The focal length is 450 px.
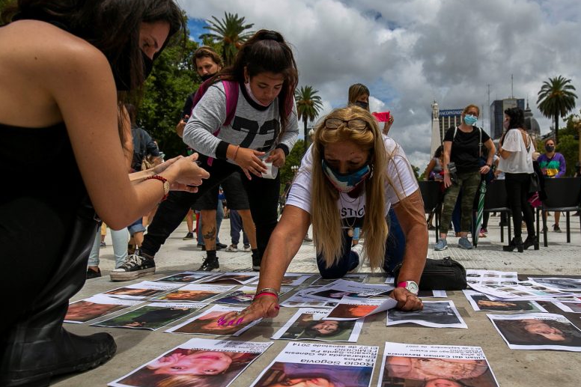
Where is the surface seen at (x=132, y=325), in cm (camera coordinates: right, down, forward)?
(-72, 61, 212)

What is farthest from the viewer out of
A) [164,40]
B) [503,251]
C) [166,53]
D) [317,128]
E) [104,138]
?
[166,53]

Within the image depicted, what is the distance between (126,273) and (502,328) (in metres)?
2.63

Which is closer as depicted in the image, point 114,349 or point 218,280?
point 114,349

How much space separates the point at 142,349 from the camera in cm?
178

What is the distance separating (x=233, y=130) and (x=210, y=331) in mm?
1527

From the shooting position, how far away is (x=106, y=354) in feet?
5.38

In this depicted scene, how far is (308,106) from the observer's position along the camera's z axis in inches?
1922

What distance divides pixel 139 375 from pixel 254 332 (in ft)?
1.79

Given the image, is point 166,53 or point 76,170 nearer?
point 76,170

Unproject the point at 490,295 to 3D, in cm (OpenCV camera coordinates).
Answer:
(115, 59, 251)

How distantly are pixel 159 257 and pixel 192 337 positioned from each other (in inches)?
130

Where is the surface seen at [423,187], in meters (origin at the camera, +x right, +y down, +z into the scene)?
(1.85, -0.08, 6.12)

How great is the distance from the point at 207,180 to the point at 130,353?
1.64m

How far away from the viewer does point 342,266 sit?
124 inches

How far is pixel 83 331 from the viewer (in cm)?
209

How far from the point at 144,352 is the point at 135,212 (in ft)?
1.88

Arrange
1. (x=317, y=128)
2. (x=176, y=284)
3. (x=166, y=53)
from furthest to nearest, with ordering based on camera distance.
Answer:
(x=166, y=53) → (x=176, y=284) → (x=317, y=128)

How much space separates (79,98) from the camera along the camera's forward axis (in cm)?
127

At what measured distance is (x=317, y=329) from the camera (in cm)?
193

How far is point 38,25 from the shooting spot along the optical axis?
51.1 inches

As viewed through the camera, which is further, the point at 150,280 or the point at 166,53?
the point at 166,53

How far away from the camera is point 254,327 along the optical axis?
1.98 meters
